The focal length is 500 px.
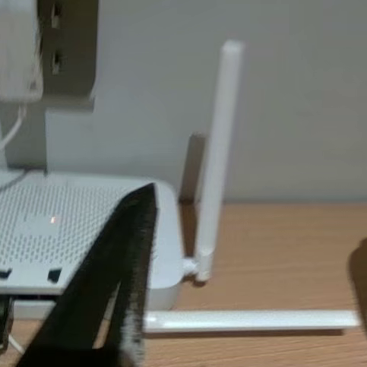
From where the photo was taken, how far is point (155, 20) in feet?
1.165

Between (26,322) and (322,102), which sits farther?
(322,102)

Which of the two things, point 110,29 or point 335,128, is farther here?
point 335,128

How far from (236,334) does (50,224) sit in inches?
6.01

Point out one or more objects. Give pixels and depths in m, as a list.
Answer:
- router (20, 224): 0.352 m
- white adapter (9, 38): 0.270 m
- grey wall socket (74, 27): 0.318 m

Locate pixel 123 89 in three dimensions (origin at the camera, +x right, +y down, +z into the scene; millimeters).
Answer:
(-44, -70, 380)

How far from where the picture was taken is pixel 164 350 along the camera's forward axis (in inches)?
12.78

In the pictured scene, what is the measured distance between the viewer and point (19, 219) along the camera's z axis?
0.357m

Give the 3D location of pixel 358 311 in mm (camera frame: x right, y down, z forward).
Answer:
(137, 100, 370)

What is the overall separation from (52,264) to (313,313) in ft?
0.596

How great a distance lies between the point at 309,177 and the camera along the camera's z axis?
482 millimetres

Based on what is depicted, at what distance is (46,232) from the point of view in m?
0.349

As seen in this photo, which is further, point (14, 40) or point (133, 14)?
point (133, 14)

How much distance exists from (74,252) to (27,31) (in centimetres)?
14.2

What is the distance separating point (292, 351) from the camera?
1.096 ft

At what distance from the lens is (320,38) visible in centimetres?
39.1

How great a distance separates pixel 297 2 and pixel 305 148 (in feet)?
0.450

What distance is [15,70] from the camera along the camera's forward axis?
0.280 m
